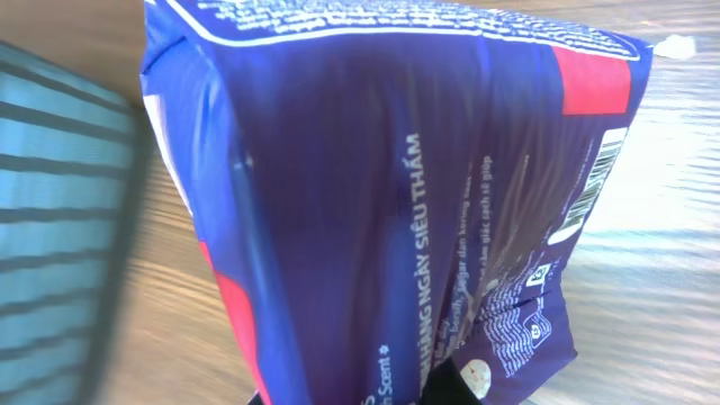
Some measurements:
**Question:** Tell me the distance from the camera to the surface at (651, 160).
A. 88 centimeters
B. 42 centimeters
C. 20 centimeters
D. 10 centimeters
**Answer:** C

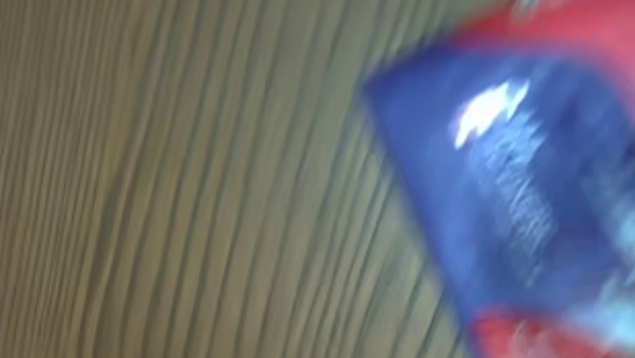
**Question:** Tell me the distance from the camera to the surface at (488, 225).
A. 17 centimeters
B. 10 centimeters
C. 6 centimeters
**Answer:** A

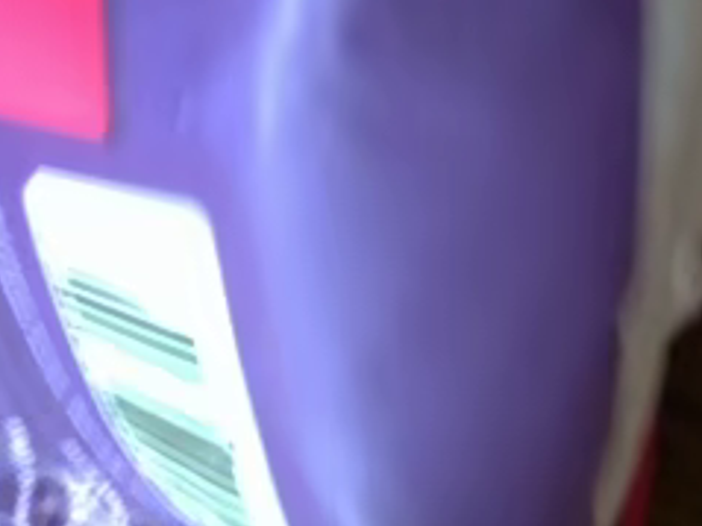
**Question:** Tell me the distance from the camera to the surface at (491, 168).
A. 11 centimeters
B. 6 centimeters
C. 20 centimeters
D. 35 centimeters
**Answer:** B

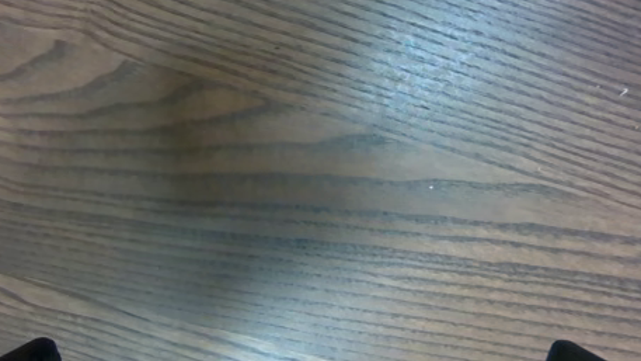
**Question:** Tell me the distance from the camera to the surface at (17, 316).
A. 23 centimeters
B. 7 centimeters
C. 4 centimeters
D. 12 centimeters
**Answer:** A

